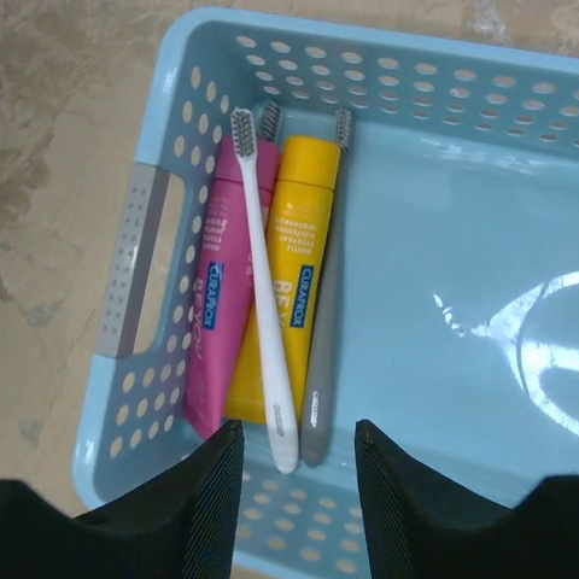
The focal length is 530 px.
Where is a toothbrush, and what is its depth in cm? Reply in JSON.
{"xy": [281, 422], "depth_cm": 26.7}
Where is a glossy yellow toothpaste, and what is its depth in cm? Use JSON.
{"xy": [306, 177], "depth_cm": 24.9}
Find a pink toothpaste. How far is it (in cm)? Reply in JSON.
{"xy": [224, 288], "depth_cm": 24.8}
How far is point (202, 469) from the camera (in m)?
0.10
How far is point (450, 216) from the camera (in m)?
0.27
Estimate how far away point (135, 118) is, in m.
0.30
